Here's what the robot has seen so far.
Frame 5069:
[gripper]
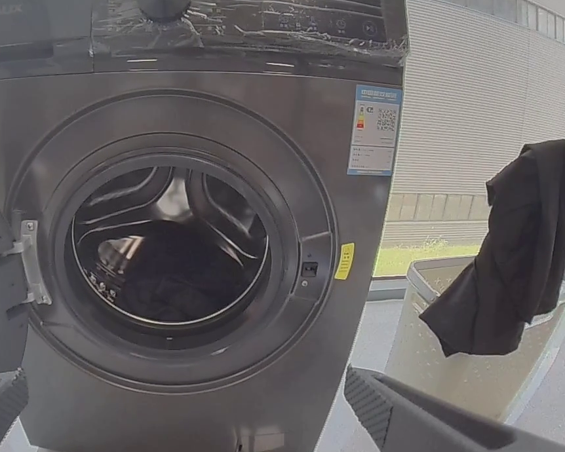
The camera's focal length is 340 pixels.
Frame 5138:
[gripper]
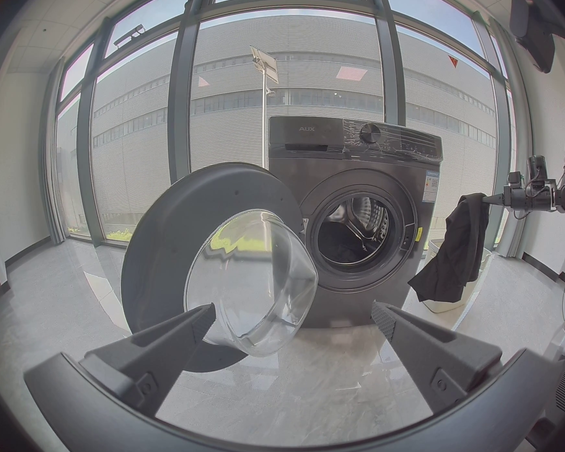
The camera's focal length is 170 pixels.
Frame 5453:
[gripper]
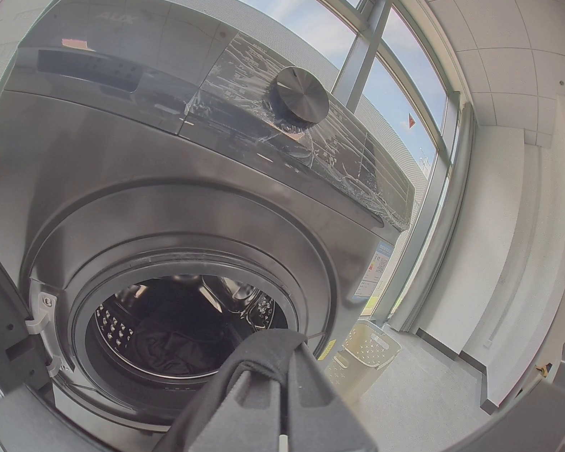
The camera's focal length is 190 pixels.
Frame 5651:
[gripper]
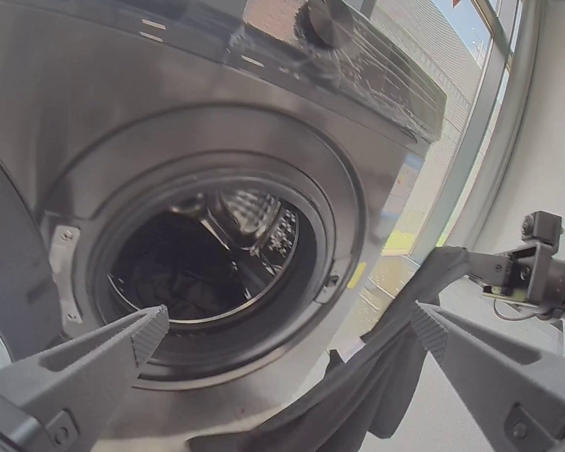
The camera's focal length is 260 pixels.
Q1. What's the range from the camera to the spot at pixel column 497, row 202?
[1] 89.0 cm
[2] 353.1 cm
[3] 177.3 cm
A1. 3

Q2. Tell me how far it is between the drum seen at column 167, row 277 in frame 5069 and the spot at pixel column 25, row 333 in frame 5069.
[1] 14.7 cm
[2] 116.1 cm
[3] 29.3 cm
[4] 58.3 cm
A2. 3

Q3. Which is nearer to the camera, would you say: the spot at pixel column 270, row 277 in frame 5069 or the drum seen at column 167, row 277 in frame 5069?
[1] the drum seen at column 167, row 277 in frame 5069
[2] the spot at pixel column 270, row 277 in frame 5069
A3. 2

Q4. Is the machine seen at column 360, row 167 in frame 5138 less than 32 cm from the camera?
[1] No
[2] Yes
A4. 1

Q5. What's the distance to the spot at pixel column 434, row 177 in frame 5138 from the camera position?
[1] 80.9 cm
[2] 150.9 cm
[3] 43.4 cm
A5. 3

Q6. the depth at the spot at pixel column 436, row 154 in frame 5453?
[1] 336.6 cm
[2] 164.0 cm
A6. 2

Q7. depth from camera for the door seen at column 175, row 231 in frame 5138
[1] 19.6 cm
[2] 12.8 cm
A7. 1

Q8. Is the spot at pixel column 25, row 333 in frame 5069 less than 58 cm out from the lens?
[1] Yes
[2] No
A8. 1

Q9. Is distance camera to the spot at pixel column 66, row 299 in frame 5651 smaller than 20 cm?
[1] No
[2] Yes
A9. 1

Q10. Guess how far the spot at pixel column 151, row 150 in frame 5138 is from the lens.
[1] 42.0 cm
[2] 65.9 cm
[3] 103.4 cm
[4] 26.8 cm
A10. 3

